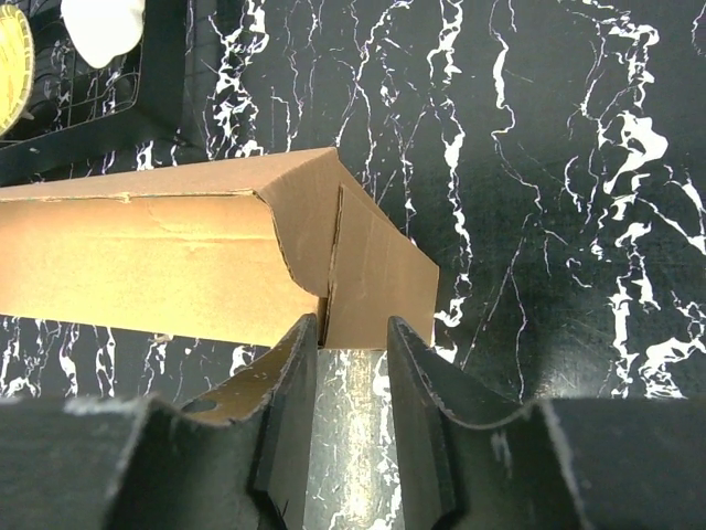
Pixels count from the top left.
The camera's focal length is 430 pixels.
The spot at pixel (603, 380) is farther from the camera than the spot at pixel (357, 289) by 3.9 inches.
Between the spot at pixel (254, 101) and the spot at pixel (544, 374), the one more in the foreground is the spot at pixel (544, 374).
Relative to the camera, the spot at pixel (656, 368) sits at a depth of 10.4 inches.
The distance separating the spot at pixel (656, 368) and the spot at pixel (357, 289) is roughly 8.3 inches.
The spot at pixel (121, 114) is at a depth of 14.5 inches.
